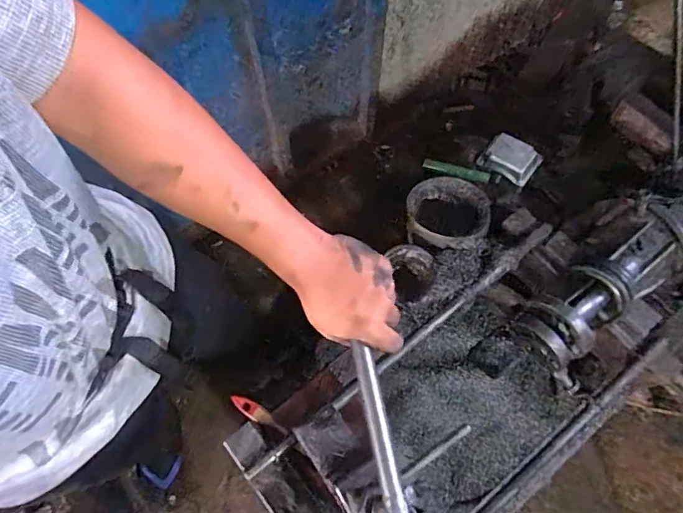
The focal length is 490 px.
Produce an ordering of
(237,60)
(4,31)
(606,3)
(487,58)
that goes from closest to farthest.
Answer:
1. (4,31)
2. (237,60)
3. (606,3)
4. (487,58)

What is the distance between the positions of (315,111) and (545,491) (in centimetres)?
110.3

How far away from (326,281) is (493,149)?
494mm

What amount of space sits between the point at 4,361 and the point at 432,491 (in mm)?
916

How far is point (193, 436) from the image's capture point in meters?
1.247

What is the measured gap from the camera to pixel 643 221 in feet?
2.002

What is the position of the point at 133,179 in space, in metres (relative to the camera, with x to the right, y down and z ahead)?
(-0.147, -0.054, 0.345)

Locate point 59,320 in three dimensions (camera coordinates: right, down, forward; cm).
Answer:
(-18.9, 4.3, 32.6)

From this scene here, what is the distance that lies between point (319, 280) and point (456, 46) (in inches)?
50.55

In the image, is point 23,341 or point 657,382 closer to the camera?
point 23,341

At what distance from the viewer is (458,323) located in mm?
1091

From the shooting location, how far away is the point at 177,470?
1.200 metres

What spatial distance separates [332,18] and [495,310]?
730 millimetres

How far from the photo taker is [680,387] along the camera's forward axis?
43.79 inches

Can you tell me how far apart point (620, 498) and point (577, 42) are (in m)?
1.289

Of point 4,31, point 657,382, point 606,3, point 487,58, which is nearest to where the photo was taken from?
point 4,31

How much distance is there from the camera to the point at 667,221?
61.3 cm

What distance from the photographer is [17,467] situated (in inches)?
16.03

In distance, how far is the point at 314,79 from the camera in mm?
1169

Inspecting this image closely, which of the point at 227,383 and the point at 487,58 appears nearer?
the point at 227,383

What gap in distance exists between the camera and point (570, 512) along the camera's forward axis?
1170mm

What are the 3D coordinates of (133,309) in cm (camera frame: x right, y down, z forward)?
(-20.4, 5.1, 47.6)

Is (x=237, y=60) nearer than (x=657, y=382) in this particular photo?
Yes
